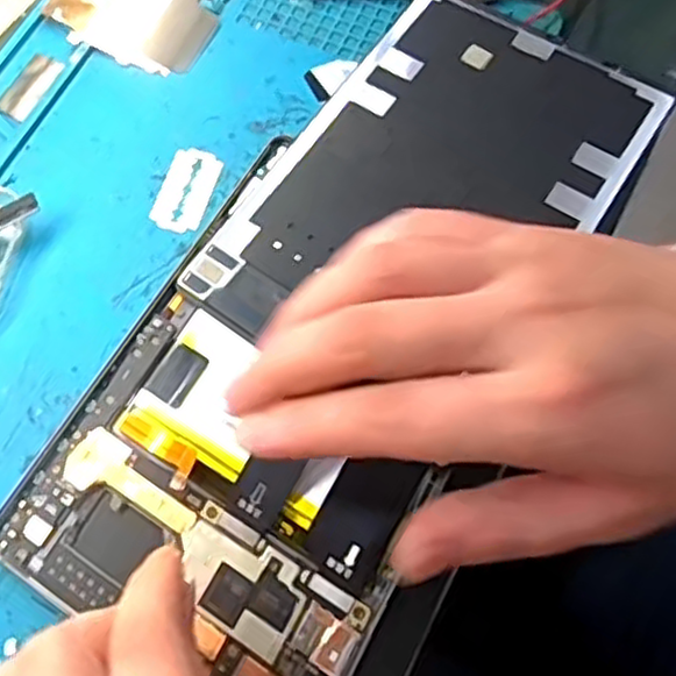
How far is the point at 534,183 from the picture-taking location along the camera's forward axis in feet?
1.137

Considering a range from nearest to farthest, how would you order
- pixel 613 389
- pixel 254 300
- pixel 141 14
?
pixel 613 389, pixel 254 300, pixel 141 14

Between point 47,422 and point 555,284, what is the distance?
0.627 ft

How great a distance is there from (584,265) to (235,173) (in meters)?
0.167

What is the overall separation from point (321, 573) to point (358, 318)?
102mm

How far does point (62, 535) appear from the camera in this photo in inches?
11.22

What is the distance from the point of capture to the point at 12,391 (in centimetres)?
30.4

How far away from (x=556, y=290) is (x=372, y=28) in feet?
0.702

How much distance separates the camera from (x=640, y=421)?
0.223 metres

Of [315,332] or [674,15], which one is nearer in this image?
[315,332]

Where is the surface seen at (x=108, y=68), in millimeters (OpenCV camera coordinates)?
(-111, -131, 362)

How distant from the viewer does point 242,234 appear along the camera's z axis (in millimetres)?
329

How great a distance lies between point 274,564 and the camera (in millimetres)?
286

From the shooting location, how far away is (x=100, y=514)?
289 mm

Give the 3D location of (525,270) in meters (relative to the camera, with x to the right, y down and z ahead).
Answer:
(0.051, -0.020, 0.235)

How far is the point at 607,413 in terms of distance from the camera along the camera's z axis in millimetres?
220

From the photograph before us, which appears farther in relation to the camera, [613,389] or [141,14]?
[141,14]

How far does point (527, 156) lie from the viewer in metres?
0.350

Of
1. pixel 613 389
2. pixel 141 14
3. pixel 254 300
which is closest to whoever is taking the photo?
pixel 613 389

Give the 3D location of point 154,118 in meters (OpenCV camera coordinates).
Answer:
(-0.086, -0.103, 0.355)

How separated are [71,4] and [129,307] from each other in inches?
6.66

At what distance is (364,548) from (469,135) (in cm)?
17.6

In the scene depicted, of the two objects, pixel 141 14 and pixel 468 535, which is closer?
pixel 468 535
